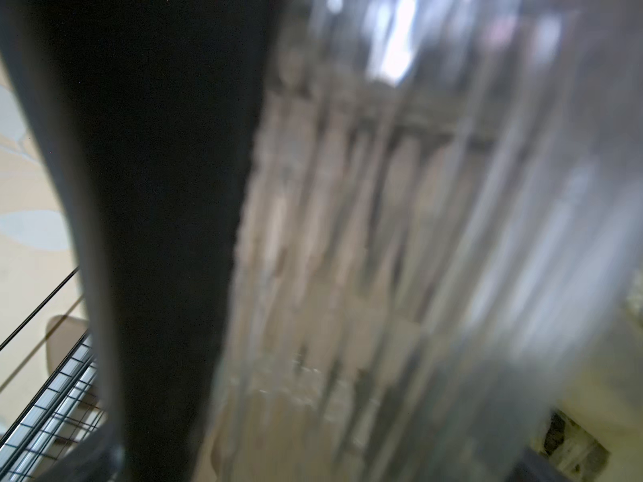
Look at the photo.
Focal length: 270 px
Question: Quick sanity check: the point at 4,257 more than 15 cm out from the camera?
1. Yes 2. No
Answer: 1. Yes

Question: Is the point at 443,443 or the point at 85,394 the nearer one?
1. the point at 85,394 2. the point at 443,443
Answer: 2. the point at 443,443

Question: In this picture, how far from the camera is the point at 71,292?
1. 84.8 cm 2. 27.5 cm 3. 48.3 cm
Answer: 2. 27.5 cm

